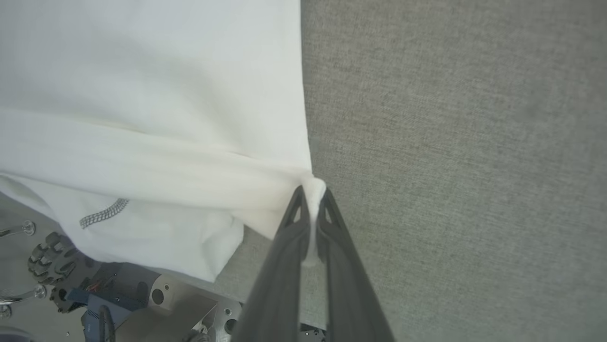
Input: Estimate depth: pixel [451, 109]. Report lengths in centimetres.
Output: Approx. 11.2 centimetres
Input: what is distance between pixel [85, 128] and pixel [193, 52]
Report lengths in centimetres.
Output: Approx. 8.1 centimetres
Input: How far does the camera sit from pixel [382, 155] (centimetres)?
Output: Approx. 11.9 centimetres
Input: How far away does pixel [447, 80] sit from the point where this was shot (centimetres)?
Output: Approx. 11.1 centimetres
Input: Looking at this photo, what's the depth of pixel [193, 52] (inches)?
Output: Approx. 4.7 inches
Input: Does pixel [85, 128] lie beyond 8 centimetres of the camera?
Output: Yes
